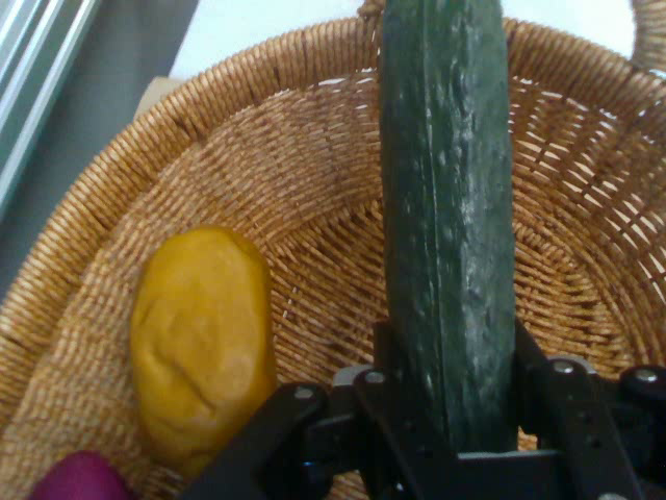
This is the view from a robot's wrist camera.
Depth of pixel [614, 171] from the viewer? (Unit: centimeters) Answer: Roughly 24.2 centimeters.
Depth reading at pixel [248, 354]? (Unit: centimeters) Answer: Roughly 22.9 centimeters.
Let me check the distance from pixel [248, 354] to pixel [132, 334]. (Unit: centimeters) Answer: Roughly 4.6 centimeters.
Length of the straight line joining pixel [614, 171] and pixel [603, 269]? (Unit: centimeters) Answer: Roughly 4.0 centimeters.
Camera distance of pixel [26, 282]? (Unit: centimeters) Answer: Roughly 23.2 centimeters.
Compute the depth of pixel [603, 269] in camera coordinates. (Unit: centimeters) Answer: Roughly 25.5 centimeters.
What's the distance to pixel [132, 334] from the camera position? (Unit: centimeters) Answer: Roughly 23.9 centimeters.
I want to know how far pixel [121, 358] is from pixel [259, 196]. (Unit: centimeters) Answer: Roughly 8.9 centimeters.
